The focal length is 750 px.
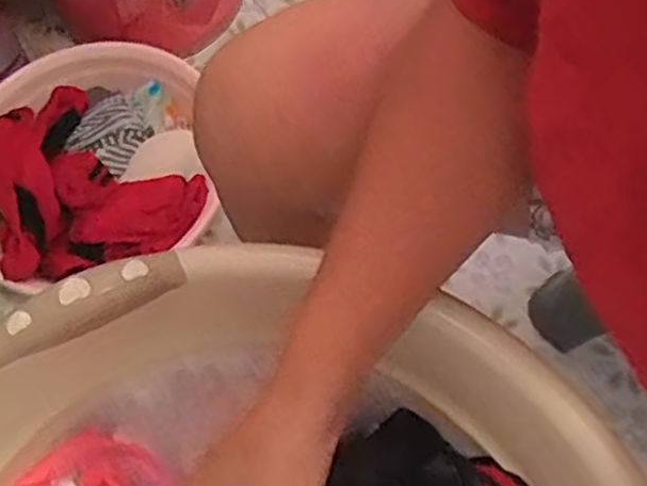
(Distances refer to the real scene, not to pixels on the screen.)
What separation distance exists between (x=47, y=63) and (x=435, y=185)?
0.705 metres

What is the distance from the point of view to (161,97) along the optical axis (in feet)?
2.952

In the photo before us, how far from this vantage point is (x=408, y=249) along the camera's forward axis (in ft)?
1.125

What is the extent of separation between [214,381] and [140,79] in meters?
0.536

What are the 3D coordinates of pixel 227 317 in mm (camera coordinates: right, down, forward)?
(-58, 44, 449)

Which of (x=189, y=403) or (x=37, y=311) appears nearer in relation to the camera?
(x=37, y=311)

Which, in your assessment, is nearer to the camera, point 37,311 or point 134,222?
point 37,311

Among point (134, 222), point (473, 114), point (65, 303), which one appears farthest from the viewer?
point (134, 222)

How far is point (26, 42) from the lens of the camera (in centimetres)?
103.4

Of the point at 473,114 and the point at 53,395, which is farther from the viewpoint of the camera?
the point at 53,395

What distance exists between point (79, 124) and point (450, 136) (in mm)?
613

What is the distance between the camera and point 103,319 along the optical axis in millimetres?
412

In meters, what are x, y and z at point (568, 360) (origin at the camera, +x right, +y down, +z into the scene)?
(0.261, 0.125, 0.837)

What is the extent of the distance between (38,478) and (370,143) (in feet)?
0.941

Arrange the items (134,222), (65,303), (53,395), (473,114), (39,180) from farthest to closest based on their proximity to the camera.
(39,180) → (134,222) → (53,395) → (65,303) → (473,114)

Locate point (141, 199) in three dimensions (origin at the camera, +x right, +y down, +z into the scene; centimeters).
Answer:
(-19.3, -4.5, 77.3)

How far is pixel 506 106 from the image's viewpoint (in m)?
0.336

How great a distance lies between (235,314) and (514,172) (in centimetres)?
18.9

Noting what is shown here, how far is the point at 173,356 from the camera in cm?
47.1

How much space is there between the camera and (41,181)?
0.856m

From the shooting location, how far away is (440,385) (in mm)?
428

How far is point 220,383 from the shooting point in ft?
1.578

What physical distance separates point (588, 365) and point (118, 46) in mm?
654
